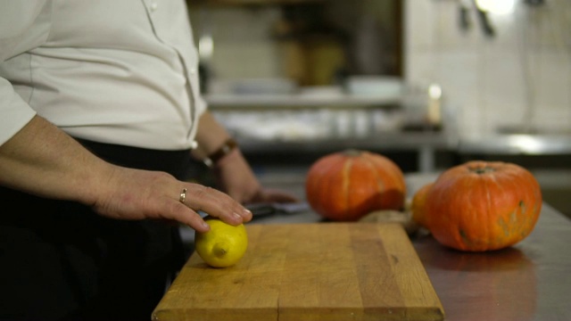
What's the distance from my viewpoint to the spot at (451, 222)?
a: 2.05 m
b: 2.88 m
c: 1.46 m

c

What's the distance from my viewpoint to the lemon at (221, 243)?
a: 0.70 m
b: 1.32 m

b

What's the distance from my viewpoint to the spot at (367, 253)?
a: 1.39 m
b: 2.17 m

a

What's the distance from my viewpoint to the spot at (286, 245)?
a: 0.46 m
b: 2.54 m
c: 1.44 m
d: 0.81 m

c

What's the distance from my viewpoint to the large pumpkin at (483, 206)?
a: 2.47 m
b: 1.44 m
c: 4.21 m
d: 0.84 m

b

